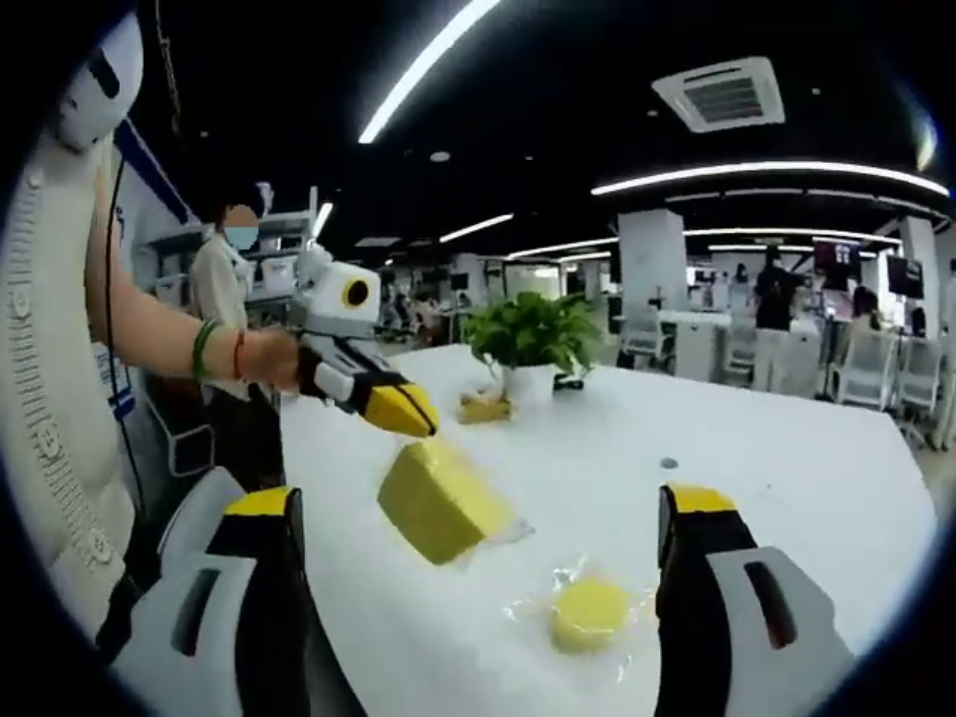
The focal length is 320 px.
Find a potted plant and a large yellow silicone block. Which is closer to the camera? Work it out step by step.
Potted plant: at (532, 335), depth ≈ 77.9 cm
Large yellow silicone block: at (433, 493), depth ≈ 20.2 cm
Compare the depths: 20.2 < 77.9
Closer to the camera: large yellow silicone block
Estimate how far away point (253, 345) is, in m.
0.259
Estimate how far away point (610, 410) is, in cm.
79.7
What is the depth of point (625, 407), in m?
0.805
